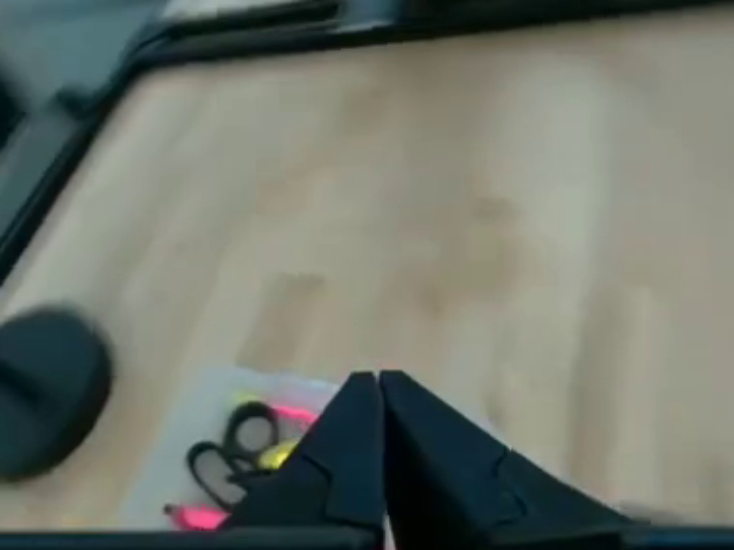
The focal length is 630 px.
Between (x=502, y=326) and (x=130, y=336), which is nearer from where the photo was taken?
(x=502, y=326)

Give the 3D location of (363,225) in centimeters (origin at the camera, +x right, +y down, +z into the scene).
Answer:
(-0.4, -3.9, 50.4)

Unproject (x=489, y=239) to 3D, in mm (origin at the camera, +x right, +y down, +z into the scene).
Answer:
(87, -26, 464)

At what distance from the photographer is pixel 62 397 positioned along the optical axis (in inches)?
17.73

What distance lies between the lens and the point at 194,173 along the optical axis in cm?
60.3

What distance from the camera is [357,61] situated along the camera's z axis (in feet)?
2.079

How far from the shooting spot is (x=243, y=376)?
42.3cm

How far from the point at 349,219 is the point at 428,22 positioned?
23.4 centimetres

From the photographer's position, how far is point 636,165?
0.467m

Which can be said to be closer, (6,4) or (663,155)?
(663,155)

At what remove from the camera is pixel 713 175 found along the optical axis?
445mm

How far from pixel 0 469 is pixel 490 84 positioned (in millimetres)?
499

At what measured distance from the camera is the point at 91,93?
0.708 meters

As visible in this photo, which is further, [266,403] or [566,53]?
[566,53]

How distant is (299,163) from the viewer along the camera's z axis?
569mm

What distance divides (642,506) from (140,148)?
559mm

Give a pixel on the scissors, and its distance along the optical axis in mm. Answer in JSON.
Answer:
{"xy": [239, 440], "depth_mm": 405}

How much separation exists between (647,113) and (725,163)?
2.84 inches
